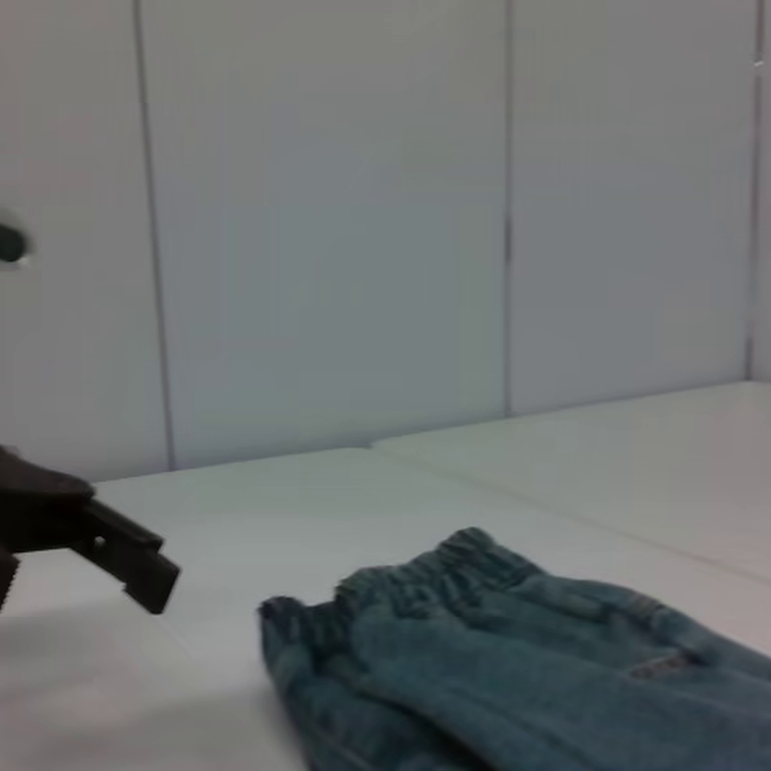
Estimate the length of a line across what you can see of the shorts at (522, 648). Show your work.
True span ≈ 22.9 cm
Edges: (262, 648), (752, 648)
Apparent span = 752 − 262 = 490 px
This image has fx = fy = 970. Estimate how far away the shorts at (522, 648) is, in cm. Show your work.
Depth = focal length × true span / apparent span = 970 × 22.9 / 490 = 45.3 cm
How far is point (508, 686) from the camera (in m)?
0.426
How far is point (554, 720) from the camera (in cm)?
39.6
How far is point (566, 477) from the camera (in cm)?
81.3
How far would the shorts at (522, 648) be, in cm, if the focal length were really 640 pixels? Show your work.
Depth = focal length × true span / apparent span = 640 × 22.9 / 490 = 29.9 cm
